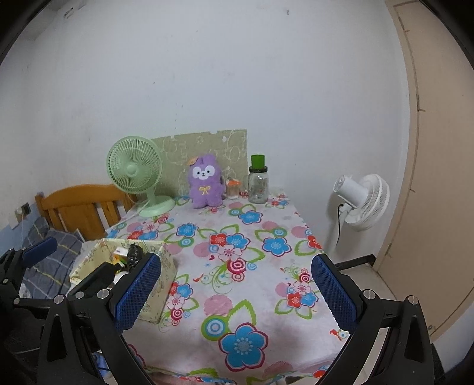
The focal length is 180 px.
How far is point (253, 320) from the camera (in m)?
0.29
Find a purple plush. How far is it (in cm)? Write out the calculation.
Position in the image: (206, 189)
Edge pixels: (189, 182), (220, 179)
Size in the image = sqrt((220 - 189)^2 + (182 - 179)^2) = 31 px
Real size ≈ 12.6 cm
Depth = focal length * real size / size in the image = 180 * 12.6 / 31 = 73.2 cm
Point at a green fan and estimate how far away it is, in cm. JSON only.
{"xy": [134, 160], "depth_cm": 53.5}
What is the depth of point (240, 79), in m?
0.63
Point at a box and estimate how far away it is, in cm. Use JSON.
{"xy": [106, 246], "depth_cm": 37.3}
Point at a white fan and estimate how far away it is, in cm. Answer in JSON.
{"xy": [366, 198], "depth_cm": 66.4}
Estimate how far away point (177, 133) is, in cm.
71.3
